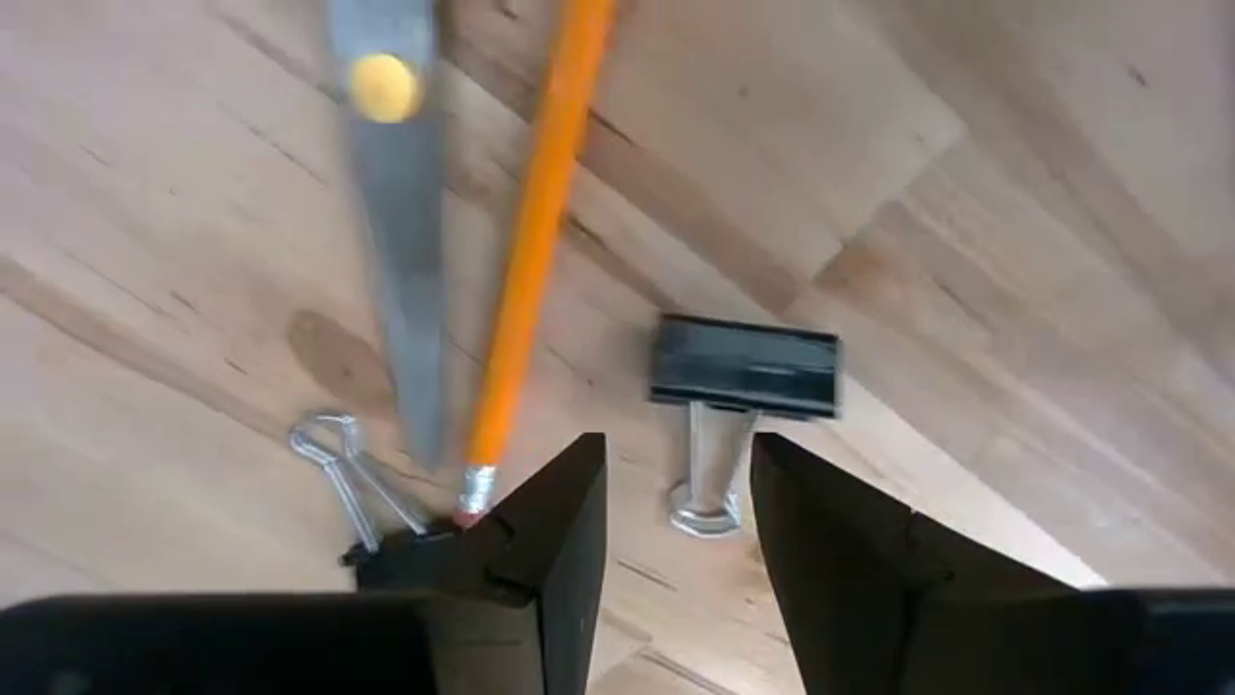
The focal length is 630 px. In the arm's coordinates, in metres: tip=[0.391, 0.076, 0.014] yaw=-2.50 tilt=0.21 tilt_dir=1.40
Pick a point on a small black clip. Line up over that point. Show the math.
Small black clip: pixel (743, 367)
Where the gripper would land: (695, 412)
Offset right in the image ≈ 0.008 m
Offset up in the image ≈ 0.010 m
Image right, in the arm's axes = (cos(yaw), sin(yaw)) = (cos(-2.50), sin(-2.50)) = (-0.801, -0.598)
Image up, in the arm's axes = (-sin(yaw), cos(yaw)) = (0.598, -0.801)
Move = offset right · image right + offset up · image up = 0.008 · (-0.801, -0.598) + 0.010 · (0.598, -0.801) = (0.000, -0.013) m
Goal = tip + move = (0.391, 0.076) + (0.000, -0.013) = (0.391, 0.063) m
Length of the move = √(0.000² + (-0.013)²) = 0.013 m
Already lined up (within 0.02 m)? 0.013 < 0.02, so yes
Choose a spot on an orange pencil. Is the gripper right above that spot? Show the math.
Orange pencil: pixel (541, 230)
Where the gripper would land: (695, 412)
Offset right in the image ≈ -0.029 m
Offset up in the image ≈ 0.035 m
Image right, in the arm's axes = (cos(yaw), sin(yaw)) = (cos(-2.50), sin(-2.50)) = (-0.801, -0.598)
Image up, in the arm's axes = (-sin(yaw), cos(yaw)) = (0.598, -0.801)
Move = offset right · image right + offset up · image up = -0.029 · (-0.801, -0.598) + 0.035 · (0.598, -0.801) = (0.044, -0.011) m
Goal = tip + move = (0.391, 0.076) + (0.044, -0.011) = (0.435, 0.065) m
Length of the move = √(0.044² + (-0.011)²) = 0.045 m
Lined up (within 0.02 m)? 0.045 ≥ 0.02, so no
